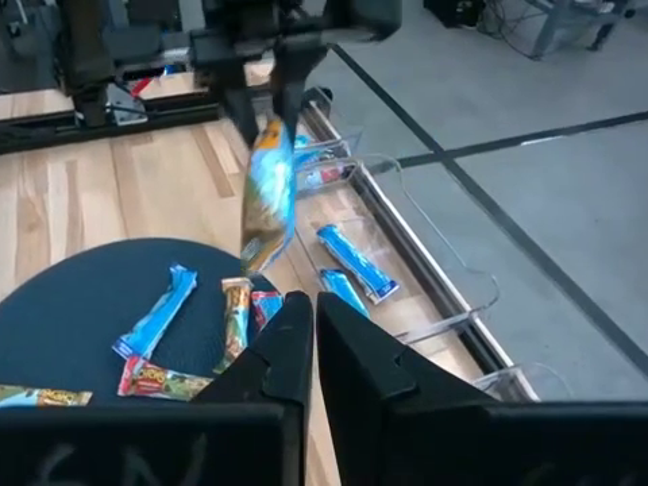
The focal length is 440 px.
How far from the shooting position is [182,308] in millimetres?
513

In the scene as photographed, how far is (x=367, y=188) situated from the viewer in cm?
69.2

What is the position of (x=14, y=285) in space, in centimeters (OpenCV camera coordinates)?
(-38.0, 5.2, 50.1)

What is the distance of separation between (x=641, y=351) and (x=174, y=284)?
1718 millimetres

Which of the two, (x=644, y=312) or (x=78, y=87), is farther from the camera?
(x=644, y=312)

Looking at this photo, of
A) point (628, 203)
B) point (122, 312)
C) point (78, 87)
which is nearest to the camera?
point (122, 312)

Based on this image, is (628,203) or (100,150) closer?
(100,150)

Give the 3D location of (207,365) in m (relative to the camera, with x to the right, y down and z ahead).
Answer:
(-0.128, 0.133, 0.471)

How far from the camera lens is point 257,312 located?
1.671ft

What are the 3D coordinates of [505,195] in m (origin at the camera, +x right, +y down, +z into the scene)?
(0.830, -0.222, 2.114)

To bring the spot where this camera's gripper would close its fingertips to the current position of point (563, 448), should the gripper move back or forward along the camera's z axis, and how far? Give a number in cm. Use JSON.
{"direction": "back", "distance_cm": 7.2}

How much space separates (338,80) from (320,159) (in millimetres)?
2115

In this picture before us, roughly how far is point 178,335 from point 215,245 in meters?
0.146

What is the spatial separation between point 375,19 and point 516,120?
101.09 inches

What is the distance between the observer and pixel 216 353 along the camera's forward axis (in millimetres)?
482

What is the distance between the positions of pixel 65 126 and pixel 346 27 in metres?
0.607

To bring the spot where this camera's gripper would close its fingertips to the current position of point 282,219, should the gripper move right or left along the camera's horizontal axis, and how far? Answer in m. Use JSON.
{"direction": "left", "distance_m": 0.021}

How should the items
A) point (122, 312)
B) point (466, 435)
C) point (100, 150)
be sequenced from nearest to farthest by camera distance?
point (466, 435)
point (122, 312)
point (100, 150)

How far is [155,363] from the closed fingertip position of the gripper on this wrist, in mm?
413

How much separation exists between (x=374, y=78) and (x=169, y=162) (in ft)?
7.436

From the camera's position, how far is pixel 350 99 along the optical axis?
2517 millimetres

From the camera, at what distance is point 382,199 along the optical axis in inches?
26.56

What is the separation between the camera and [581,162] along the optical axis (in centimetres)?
236.6

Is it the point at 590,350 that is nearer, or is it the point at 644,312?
the point at 590,350

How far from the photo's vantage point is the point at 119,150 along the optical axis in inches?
27.37

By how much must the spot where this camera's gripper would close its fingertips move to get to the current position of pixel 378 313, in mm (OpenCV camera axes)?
(66, 70, 445)

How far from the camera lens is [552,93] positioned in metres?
2.830
